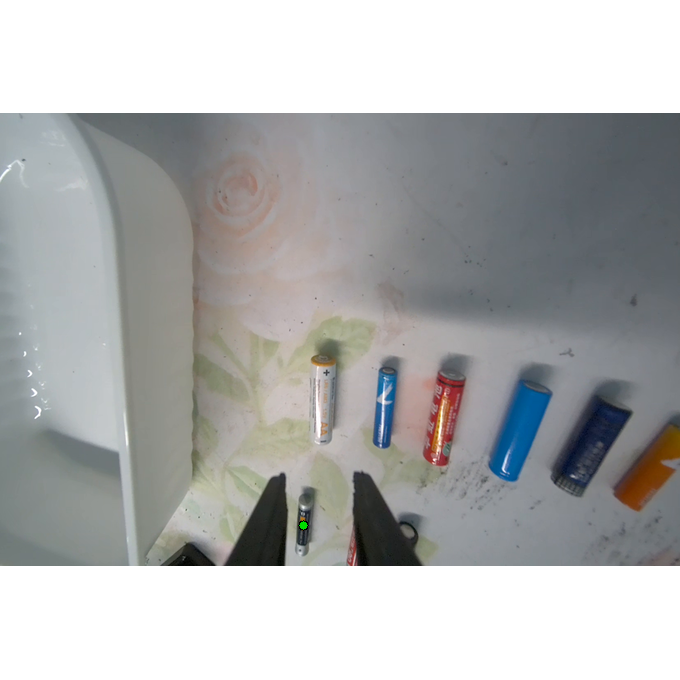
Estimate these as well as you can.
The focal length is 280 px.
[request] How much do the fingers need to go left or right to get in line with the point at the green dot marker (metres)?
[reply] left 0.006
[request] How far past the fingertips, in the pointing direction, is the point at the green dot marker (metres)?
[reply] 0.049
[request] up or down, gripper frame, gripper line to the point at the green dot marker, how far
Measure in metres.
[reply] down 0.108
